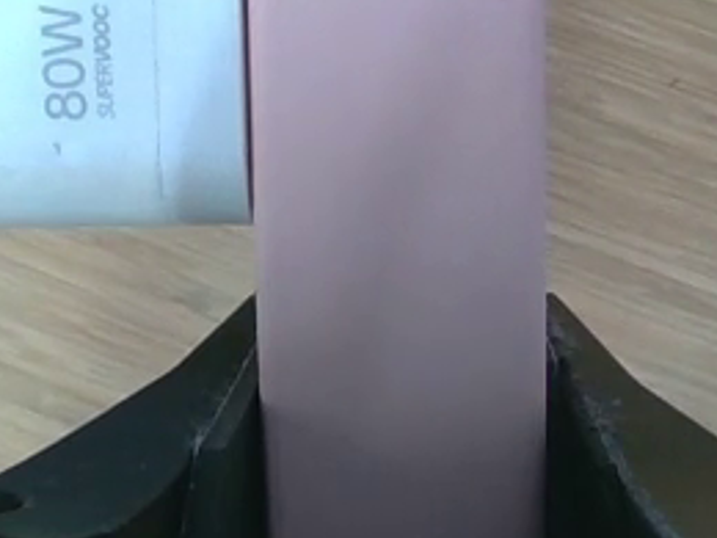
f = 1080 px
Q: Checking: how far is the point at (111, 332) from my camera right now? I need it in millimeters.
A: It's 289 millimeters away.
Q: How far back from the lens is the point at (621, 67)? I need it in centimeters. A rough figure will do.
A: About 27 centimeters from the camera.
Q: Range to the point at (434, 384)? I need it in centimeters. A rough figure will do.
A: It's roughly 10 centimeters from the lens.
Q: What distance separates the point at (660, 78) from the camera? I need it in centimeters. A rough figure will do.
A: Close to 27 centimeters.
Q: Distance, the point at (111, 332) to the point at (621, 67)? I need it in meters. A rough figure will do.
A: About 0.15 meters apart.
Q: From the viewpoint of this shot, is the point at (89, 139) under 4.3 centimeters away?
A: No
